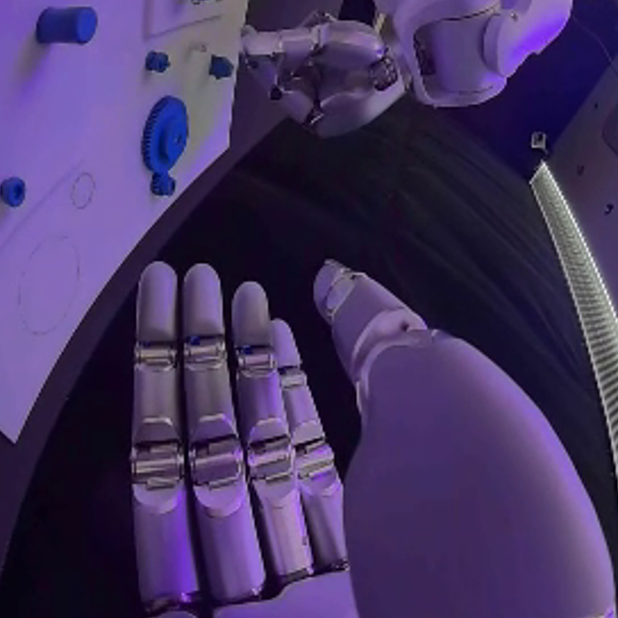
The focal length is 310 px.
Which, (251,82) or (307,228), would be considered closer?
(251,82)

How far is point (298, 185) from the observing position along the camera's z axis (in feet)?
3.135

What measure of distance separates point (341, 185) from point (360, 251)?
0.286m

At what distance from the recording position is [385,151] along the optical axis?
141.3 centimetres

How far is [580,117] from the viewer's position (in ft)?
7.621

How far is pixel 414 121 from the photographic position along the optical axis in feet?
6.602

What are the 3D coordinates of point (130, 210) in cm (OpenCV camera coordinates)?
(-17.5, -8.3, 28.1)

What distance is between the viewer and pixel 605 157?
173.5cm

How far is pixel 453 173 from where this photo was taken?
1677 millimetres

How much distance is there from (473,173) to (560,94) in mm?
1987

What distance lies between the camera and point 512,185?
239.9 centimetres

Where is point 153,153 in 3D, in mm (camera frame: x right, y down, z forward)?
(-147, -121, 269)

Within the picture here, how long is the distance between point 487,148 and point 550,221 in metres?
1.003

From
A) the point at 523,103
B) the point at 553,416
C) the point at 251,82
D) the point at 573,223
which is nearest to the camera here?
the point at 251,82

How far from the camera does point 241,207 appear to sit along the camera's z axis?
0.795 meters

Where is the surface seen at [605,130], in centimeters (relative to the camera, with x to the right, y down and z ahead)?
(251.0, -149.7, 182.4)

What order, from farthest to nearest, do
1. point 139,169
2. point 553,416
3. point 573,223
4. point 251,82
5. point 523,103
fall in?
point 523,103 → point 573,223 → point 553,416 → point 251,82 → point 139,169

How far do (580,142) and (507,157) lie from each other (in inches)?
34.19

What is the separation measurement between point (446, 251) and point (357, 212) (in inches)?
14.58

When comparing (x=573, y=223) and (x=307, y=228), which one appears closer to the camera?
(x=307, y=228)

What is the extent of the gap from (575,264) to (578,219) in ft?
1.641

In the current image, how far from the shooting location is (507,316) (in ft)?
3.306

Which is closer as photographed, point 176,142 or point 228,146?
point 176,142
